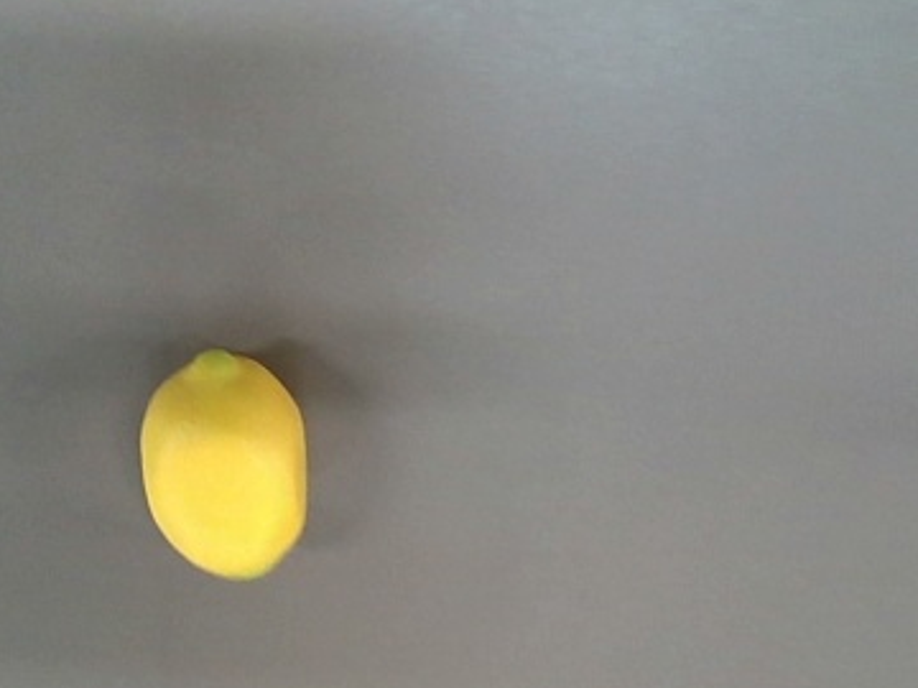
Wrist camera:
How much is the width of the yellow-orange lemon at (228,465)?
~6.2 cm
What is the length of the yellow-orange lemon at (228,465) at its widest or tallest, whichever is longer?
~8.8 cm
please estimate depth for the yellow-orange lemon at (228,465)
~35.6 cm
